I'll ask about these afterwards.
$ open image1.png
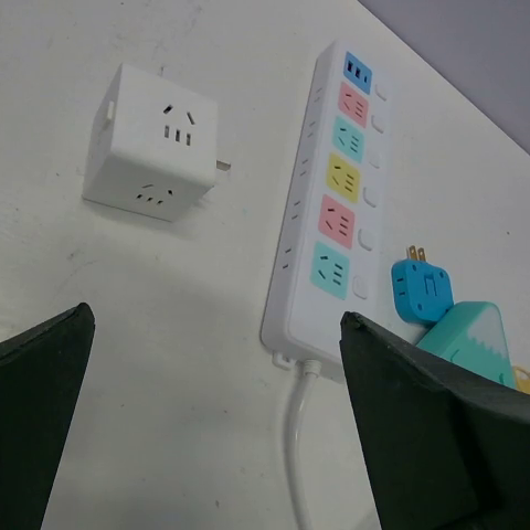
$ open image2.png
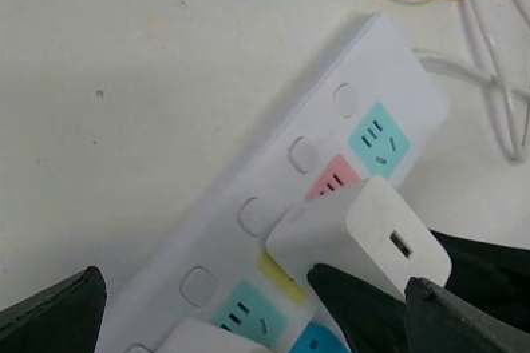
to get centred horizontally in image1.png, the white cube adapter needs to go right.
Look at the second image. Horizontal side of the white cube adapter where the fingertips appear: left
